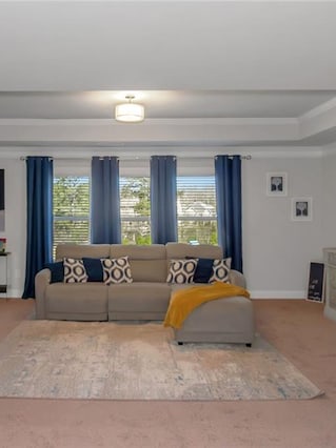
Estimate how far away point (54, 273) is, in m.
6.355
